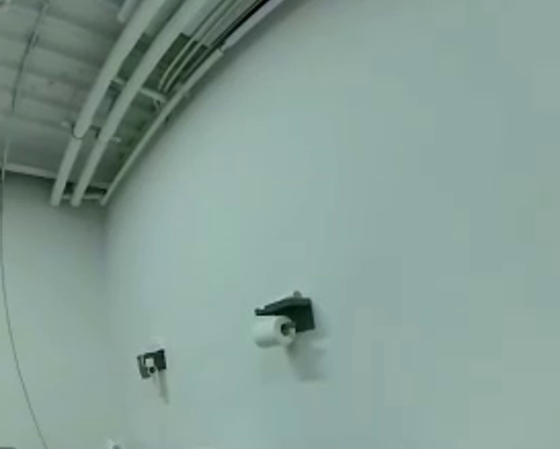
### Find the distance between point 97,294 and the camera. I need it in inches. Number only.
100.3

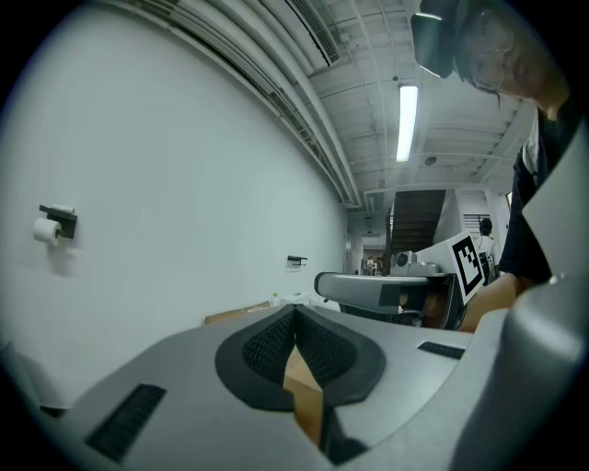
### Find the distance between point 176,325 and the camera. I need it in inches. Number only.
21.8

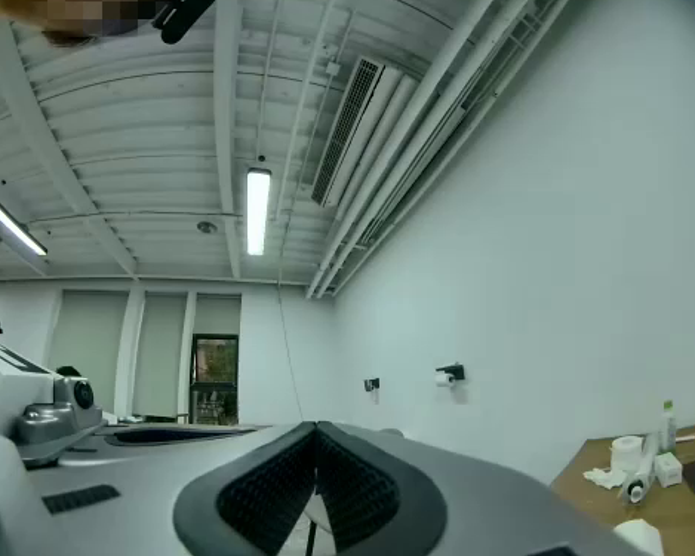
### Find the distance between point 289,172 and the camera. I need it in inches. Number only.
79.0

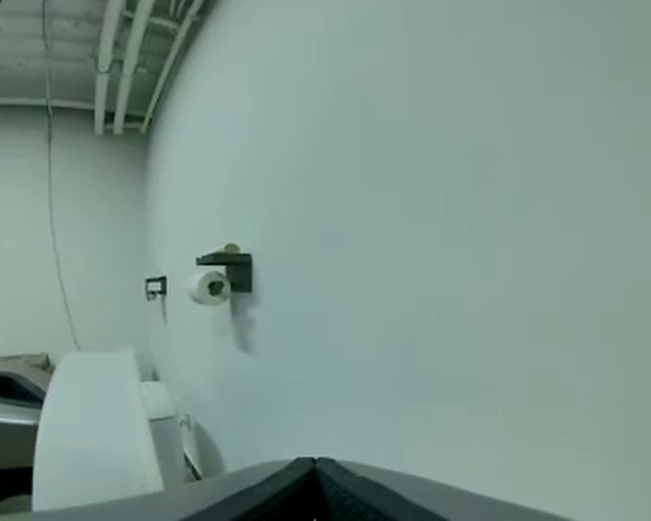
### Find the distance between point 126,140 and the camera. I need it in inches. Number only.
94.7

